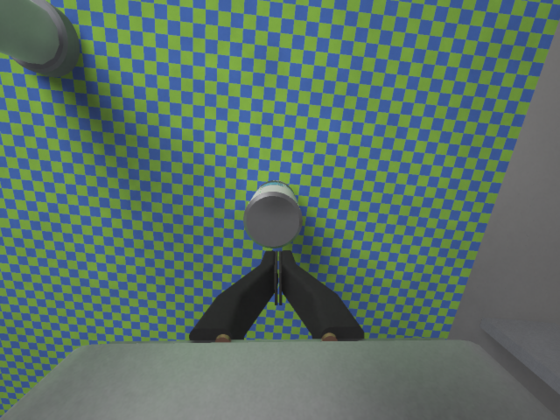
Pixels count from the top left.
Q: What's the depth to the can at column 273, row 215?
A: 9.0 in.
Q: I want the depth gap: how far behind the spot at pixel column 399, row 13 is the spot at pixel column 391, row 249?
A: 3.3 in.
Q: Depth estimate for the spot at pixel column 381, row 152, please.
A: 13.1 in.
Q: Give me the range from the camera to the spot at pixel column 501, row 259.
A: 43.2 in.
